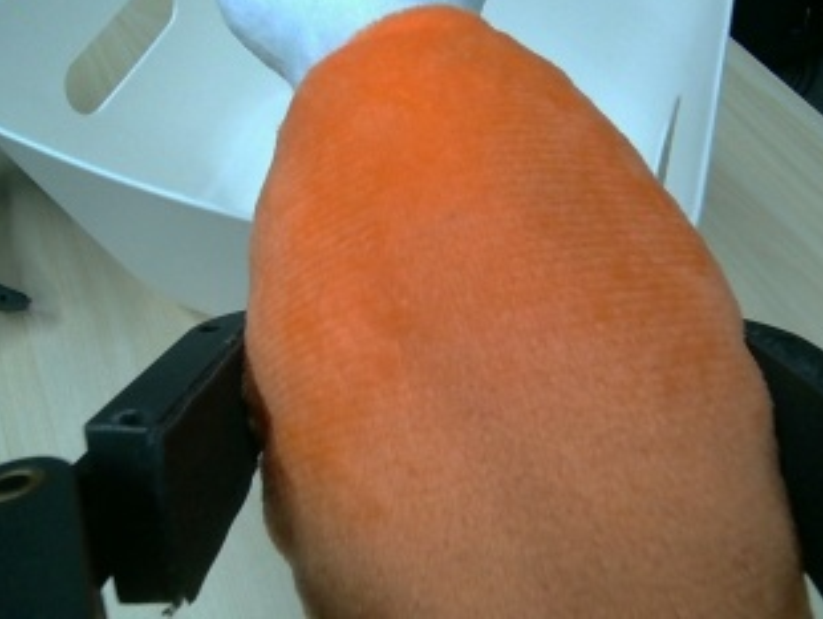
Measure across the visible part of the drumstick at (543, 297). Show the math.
Physical size ≈ 6.3 cm
Endpoints: (248, 320), (725, 284)
Size in the image = √((725 − 248)² + (320 − 284)²) = 478 px
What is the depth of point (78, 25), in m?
0.241
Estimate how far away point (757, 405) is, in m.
0.072
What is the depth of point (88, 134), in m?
0.259
